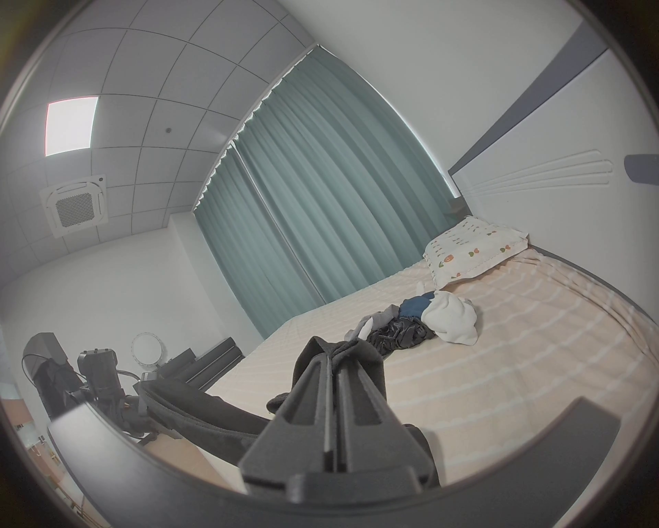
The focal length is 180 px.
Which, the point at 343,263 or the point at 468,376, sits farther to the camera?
the point at 343,263

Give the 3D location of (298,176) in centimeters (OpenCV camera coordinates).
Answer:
(-32.7, -95.0, 180.4)

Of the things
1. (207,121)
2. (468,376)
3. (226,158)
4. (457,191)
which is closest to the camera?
(468,376)

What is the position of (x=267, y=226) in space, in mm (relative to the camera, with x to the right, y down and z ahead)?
(-774, -483, 2168)

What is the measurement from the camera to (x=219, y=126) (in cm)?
169.9

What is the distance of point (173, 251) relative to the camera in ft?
8.606

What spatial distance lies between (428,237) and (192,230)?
3.617 meters

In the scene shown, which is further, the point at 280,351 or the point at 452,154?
the point at 280,351

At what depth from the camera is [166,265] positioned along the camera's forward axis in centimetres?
246.0

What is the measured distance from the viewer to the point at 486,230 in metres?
0.652

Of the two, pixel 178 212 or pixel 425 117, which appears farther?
pixel 178 212

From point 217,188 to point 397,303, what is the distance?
115.95 inches

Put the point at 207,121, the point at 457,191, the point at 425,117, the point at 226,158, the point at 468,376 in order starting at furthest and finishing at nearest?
the point at 226,158 → the point at 207,121 → the point at 457,191 → the point at 425,117 → the point at 468,376

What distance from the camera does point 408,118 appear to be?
3.463 ft

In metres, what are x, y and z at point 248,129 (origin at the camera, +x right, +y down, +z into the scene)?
(-1.049, -1.761, 1.873)

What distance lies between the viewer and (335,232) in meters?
1.830

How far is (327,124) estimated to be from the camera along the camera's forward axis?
1509 millimetres

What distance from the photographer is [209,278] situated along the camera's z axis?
2.668 metres

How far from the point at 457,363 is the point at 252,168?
2579 mm

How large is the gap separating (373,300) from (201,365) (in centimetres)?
262.8

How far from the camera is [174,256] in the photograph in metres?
2.615

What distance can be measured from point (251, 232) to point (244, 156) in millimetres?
1046

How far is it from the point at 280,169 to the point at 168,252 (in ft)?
8.559
